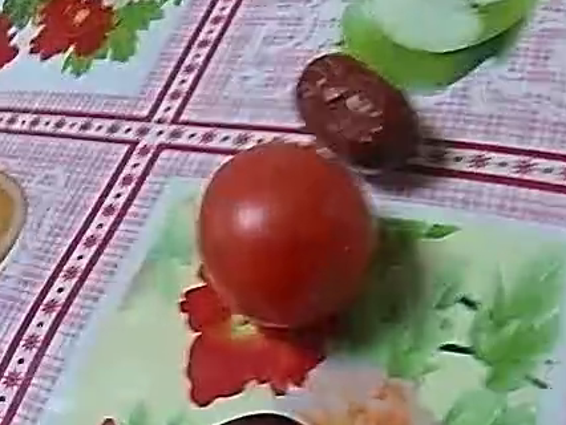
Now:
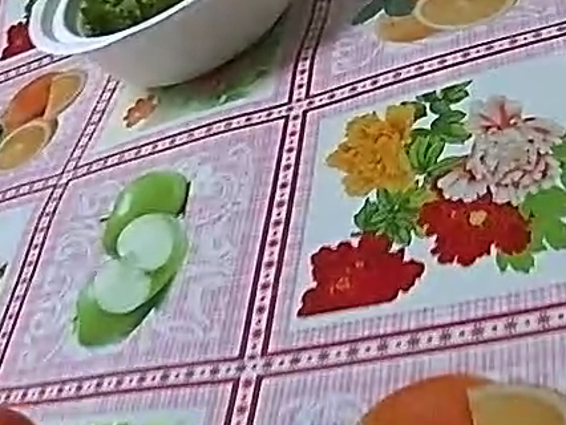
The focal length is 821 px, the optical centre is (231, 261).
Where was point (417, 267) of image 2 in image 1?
out of view
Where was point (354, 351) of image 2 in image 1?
out of view
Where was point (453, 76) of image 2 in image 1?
out of view
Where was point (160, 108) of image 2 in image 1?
out of view
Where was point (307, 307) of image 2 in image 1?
out of view
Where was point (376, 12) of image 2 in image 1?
out of view
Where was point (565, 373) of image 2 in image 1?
out of view
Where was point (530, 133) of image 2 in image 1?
out of view
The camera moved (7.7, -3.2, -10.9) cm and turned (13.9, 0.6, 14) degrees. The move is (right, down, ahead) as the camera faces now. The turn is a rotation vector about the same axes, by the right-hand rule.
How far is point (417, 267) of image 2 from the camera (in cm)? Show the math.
Same point in image 1: out of view, so can't triangulate
Depth ≈ 24.4 cm
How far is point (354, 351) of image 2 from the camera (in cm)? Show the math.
Same point in image 1: out of view, so can't triangulate
Depth ≈ 23.6 cm
